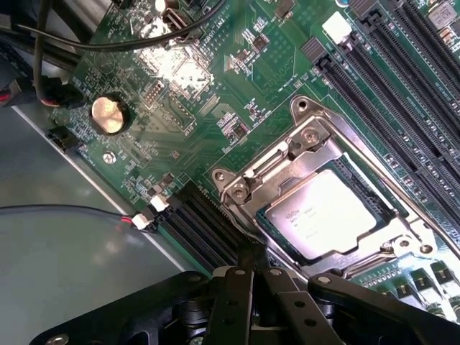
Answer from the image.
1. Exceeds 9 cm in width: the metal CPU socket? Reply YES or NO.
NO
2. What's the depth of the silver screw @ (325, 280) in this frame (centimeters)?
10.3 cm
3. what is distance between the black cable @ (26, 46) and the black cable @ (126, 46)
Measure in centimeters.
8.9 cm
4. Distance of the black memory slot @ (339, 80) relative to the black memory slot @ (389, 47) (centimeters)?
2.0 cm
